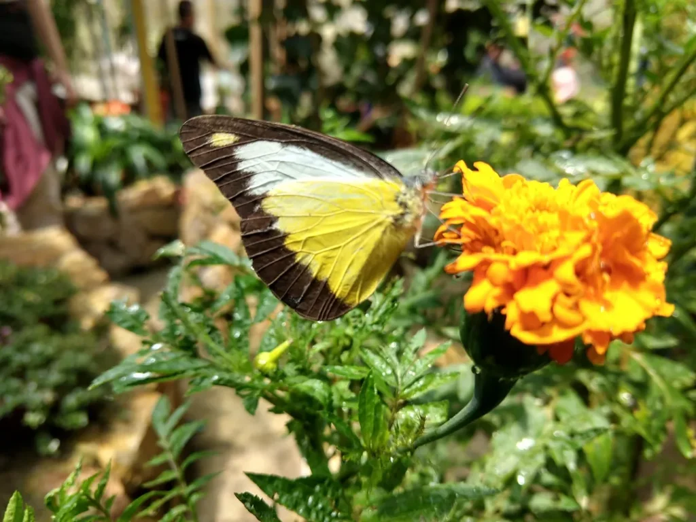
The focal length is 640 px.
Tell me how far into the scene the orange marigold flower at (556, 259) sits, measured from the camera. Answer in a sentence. I'd estimate 4.9 inches.
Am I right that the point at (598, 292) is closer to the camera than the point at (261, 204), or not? Yes.
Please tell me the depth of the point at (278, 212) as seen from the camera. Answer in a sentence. It's roughly 7.0 inches from the lens.
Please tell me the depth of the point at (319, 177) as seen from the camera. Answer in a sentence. It's roughly 7.1 inches from the lens.
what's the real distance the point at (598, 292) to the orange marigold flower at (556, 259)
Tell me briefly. Roughly 0.4 inches in a straight line.
